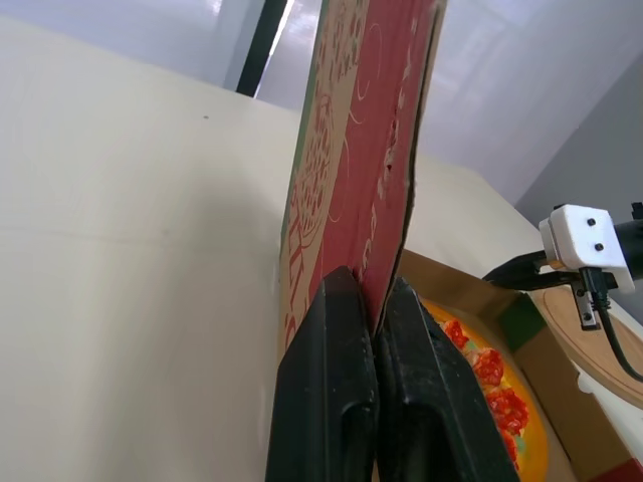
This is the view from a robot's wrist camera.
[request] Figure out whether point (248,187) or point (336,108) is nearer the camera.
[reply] Point (336,108)
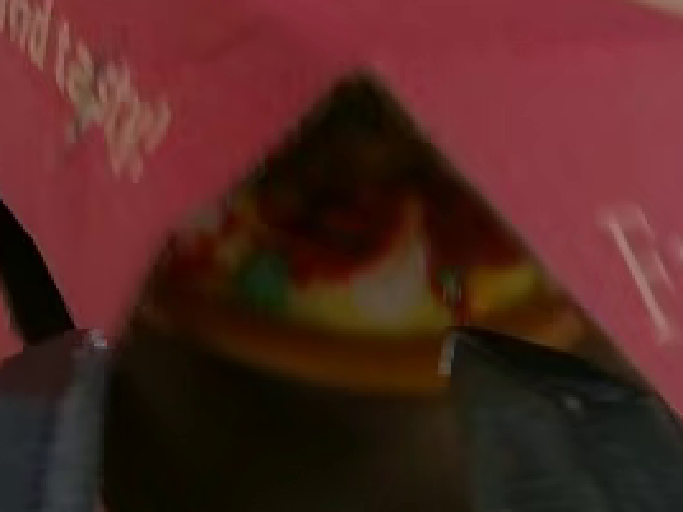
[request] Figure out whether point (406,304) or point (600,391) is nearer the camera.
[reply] Point (600,391)
